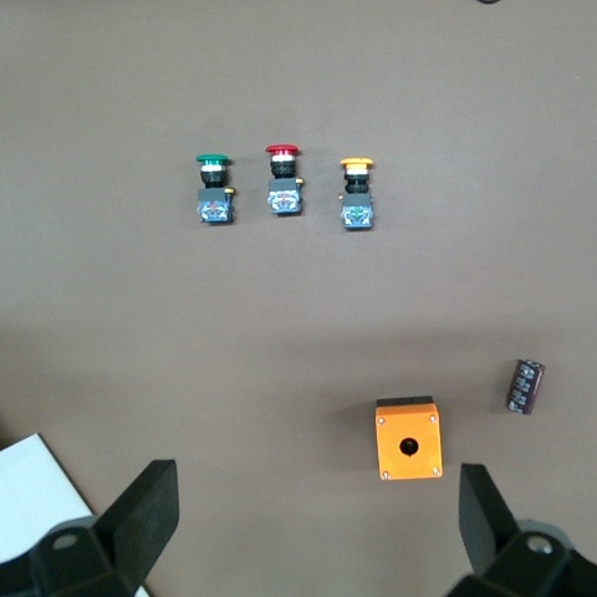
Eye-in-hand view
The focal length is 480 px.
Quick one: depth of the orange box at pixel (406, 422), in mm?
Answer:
550 mm
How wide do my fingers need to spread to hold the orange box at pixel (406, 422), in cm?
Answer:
7 cm
